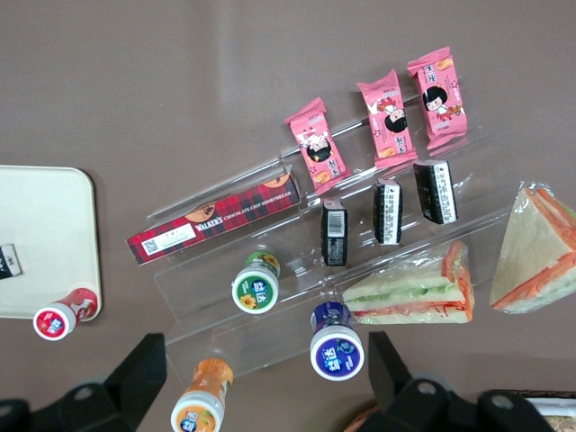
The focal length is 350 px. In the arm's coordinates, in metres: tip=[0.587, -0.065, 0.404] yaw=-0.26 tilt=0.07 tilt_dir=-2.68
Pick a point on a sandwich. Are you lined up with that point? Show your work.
Sandwich: pixel (535, 274)
Spot straight below the gripper: (300, 206)
Gap right in the picture ≈ 0.243 m
Gap up in the picture ≈ -0.044 m
Picture right, in the arm's axes = (cos(yaw), sin(yaw)) = (cos(-0.26), sin(-0.26)) = (0.966, -0.257)
Picture up, in the arm's axes = (-sin(yaw), cos(yaw)) = (0.257, 0.966)
Move = gap right · picture right + gap up · picture up = 0.243 · (0.966, -0.257) + (-0.044) · (0.257, 0.966) = (0.223, -0.105) m
Target = tip + move = (0.587, -0.065) + (0.223, -0.105) = (0.810, -0.170) m
Distance to move = √(0.223² + (-0.105)²) = 0.246 m
Lined up (within 0.02 m)? 0.246 ≥ 0.02, so no
